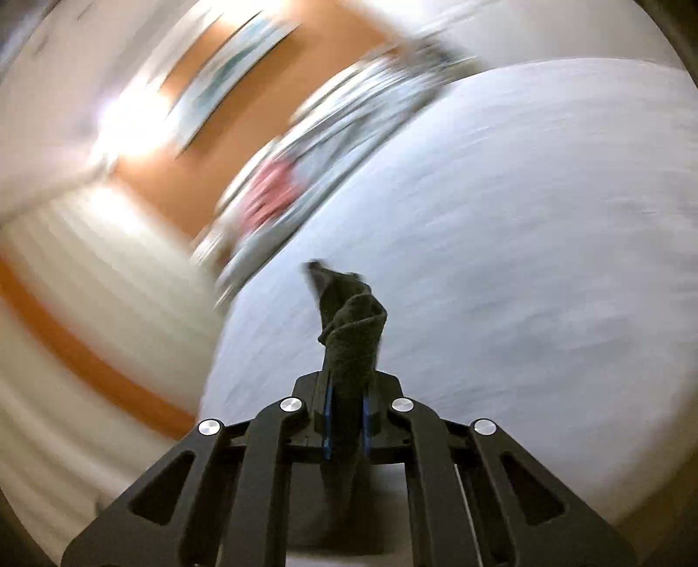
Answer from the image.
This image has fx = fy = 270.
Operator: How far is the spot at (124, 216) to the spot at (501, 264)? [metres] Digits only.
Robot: 2.69
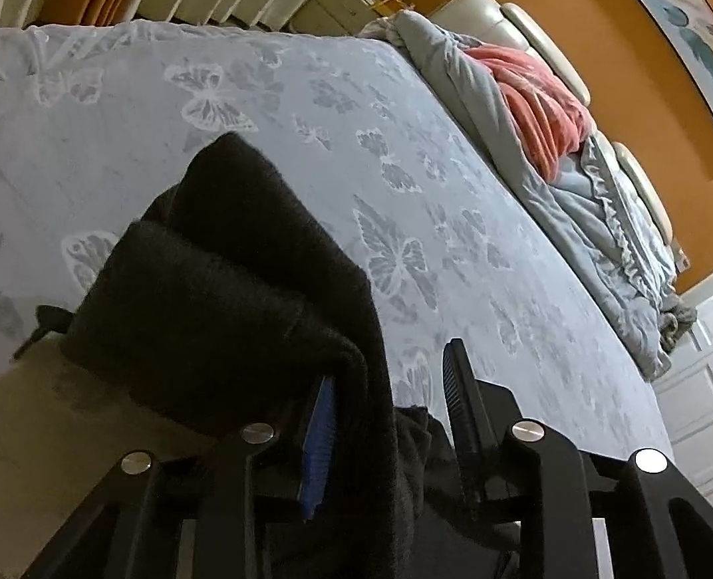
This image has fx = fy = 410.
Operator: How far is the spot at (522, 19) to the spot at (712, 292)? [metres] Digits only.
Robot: 2.06
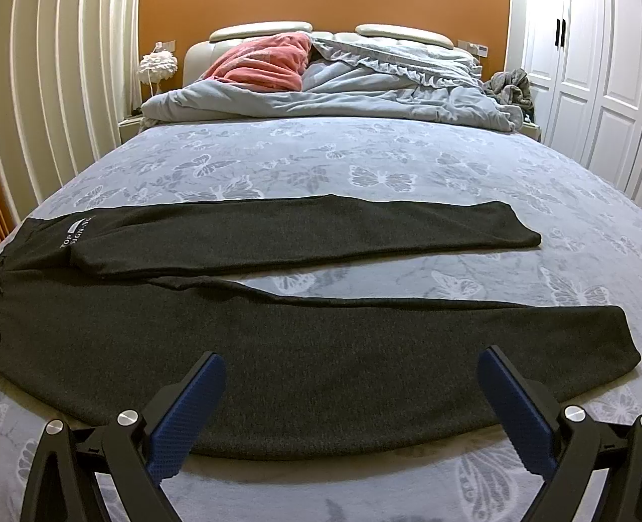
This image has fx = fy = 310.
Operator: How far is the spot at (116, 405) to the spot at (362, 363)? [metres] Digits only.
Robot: 0.20
